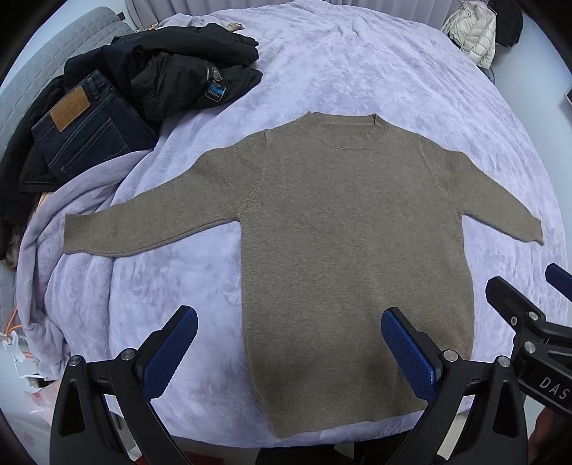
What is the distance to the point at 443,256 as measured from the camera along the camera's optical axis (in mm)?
306

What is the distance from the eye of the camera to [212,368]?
283 mm

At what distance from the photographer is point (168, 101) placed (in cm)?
32.1

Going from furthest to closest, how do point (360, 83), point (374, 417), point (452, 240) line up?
point (360, 83) → point (452, 240) → point (374, 417)

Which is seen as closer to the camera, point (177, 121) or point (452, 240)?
point (452, 240)

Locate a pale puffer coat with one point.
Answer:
(471,32)

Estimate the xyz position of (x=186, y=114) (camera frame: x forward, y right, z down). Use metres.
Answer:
(0.418, -0.240, -0.306)

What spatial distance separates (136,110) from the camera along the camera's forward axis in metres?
0.322

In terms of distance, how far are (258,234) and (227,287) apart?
0.093 metres

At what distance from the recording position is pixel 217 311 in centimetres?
30.6

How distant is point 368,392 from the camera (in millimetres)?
255

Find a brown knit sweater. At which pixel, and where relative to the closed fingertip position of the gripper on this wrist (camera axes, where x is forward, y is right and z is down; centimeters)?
(350, 229), offset (19.8, 9.8, -5.7)

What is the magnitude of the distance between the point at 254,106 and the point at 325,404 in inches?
22.32

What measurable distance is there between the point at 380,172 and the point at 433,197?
11.3cm

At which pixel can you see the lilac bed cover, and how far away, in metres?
[340, 64], 0.437 metres

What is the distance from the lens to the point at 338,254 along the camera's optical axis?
318 millimetres

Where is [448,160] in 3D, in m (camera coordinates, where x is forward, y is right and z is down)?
(0.348, 0.338, -0.175)

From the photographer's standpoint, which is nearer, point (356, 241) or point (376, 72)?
point (356, 241)

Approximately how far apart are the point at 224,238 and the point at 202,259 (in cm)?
4.9

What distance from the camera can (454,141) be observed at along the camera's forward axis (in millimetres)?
360

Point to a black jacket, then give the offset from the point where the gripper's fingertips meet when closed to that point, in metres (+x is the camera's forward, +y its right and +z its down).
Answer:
[186, 74], offset (0.167, -0.193, -0.358)
